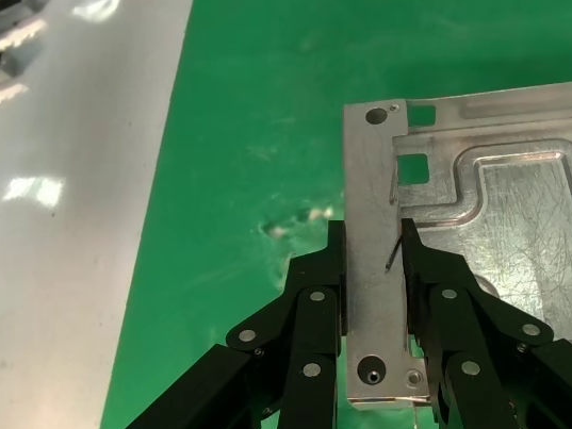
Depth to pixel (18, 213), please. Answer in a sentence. Its depth is about 45.9 cm.
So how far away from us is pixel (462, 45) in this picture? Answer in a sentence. I'd estimate 23.8 cm.
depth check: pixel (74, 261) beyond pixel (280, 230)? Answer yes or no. Yes
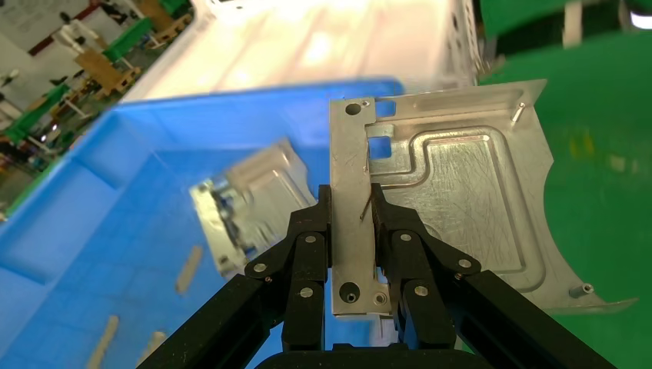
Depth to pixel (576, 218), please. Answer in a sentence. Its depth is about 44.6 cm.
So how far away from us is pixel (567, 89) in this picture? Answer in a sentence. I'd estimate 57.5 cm.
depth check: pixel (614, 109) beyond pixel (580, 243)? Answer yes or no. Yes
